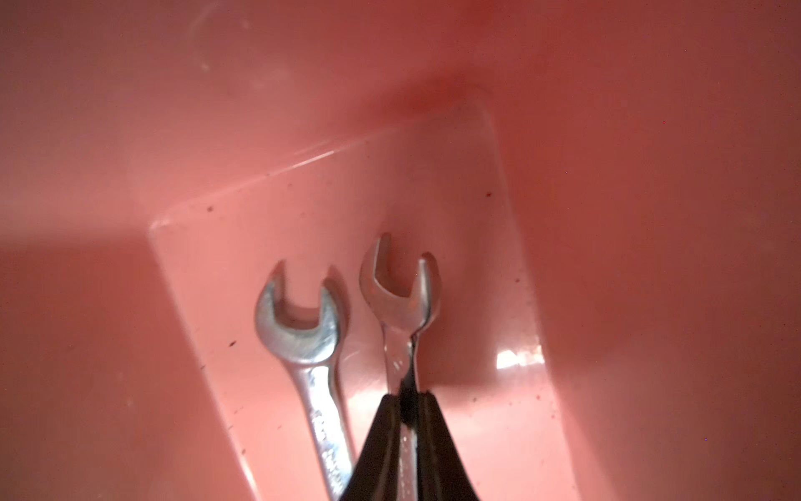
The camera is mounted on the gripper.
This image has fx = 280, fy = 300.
Query: In gripper coordinates, how is the wrench at (304, 348) offset from the fingertips? (in cm) Positive means right and up and forward.
Result: (-3.6, 1.1, 1.4)
